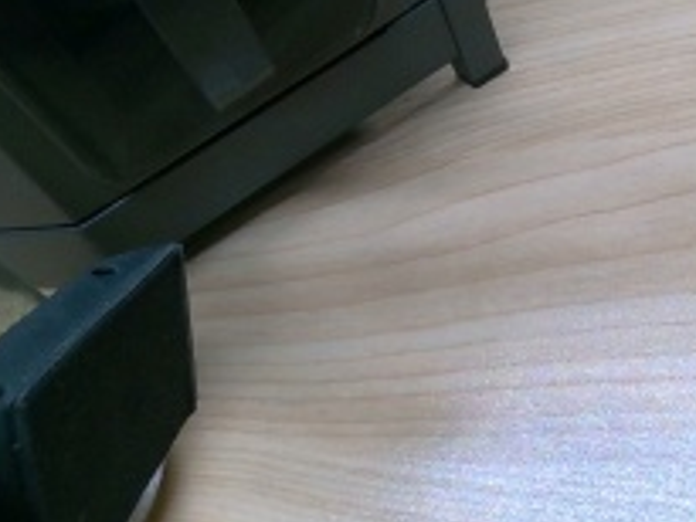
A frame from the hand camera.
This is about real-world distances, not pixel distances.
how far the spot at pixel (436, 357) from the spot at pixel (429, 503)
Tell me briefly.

My estimate is 37 millimetres.

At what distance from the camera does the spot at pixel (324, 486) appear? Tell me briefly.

Roughly 171 millimetres.

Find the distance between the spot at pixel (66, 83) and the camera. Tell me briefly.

About 198 millimetres.

